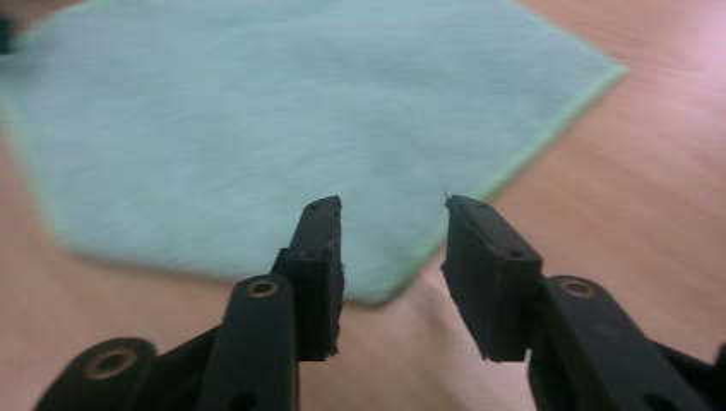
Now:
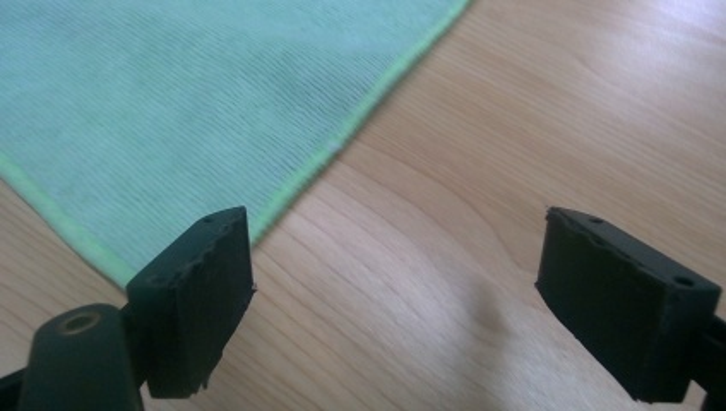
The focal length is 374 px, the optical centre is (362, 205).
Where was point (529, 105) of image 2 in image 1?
[629, 214]
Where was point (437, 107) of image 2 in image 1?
[523, 213]
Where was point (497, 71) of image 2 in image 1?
[590, 170]
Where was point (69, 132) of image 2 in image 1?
[149, 230]
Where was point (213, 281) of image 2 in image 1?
on the gripper
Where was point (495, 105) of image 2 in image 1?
[589, 213]
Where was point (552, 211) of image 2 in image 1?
on the gripper
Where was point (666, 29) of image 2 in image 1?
out of view
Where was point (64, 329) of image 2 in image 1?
on the gripper
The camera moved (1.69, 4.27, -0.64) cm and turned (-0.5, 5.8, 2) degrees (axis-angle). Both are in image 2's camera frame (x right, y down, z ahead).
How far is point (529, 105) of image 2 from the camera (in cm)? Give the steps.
Same point in image 1: (629, 214)
Lens distortion: small
With the camera's turn undone = (629, 214) rotated by (0.5, -5.8, -2) degrees = (576, 202)
Disparity in y = 202 - 105 = 97 px
Pixels from centre = 202 - 205 = -3 px
Depth = (focal length * move down - pixels from centre * move ahead) / disparity = (374 * 4.27 - (-3) * (-0.64)) / 97 = (1596.98 - 1.92) / 97 = 1595.06 / 97 = 16.4 cm
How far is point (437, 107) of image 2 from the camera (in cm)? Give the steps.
Same point in image 1: (523, 213)
Lens distortion: small
With the camera's turn undone = (523, 213) rotated by (0.5, -5.8, -2) degrees = (480, 205)
Disparity in y = 205 - 107 = 98 px
Pixels from centre = 205 - 205 = 0 px
Depth = (focal length * move down - pixels from centre * move ahead) / disparity = (374 * 4.27 - 0 * (-0.64)) / 98 = (1596.98 - 0) / 98 = 1596.98 / 98 = 16.3 cm
